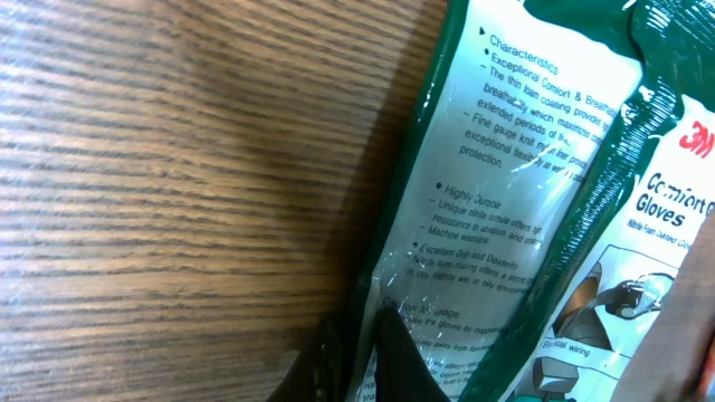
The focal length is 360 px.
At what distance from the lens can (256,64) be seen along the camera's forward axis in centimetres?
7.0

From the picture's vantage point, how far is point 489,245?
3.97 inches

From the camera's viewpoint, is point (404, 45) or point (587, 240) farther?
point (587, 240)

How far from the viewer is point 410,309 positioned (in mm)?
97

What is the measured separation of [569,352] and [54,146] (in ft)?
0.507

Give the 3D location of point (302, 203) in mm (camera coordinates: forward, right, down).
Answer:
(84, -13, 0)

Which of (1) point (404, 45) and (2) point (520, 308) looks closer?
(1) point (404, 45)

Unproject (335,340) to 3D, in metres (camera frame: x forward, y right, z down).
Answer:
(0.077, -0.005, 0.029)

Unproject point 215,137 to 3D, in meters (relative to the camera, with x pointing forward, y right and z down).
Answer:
(0.072, -0.028, -0.013)

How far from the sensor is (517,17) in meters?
0.086

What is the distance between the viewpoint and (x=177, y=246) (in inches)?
2.97

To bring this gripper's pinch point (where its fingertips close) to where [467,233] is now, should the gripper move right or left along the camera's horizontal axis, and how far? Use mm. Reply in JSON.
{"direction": "right", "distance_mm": 30}

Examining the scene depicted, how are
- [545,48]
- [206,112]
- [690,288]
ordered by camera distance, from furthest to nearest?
[690,288], [545,48], [206,112]

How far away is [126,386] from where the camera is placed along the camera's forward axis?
0.081 metres

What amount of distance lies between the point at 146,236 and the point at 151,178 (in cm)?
1.2

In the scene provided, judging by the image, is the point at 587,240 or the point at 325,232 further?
the point at 587,240

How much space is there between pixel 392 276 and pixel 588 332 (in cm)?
8.4

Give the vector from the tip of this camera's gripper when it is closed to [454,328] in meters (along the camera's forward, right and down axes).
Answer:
(0.009, 0.029, 0.003)

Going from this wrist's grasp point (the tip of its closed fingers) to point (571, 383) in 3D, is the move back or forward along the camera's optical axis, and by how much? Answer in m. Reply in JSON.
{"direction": "forward", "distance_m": 0.034}

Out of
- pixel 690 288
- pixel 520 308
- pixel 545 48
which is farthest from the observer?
pixel 690 288

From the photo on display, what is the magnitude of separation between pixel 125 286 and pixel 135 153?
2.8 centimetres

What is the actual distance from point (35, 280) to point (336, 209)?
2.38 inches

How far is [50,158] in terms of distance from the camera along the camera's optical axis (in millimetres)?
62

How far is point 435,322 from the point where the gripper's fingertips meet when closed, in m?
0.023

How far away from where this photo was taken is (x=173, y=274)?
0.077 meters

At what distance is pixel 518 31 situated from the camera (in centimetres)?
8.6

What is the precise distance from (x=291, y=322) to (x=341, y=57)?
6.5 cm
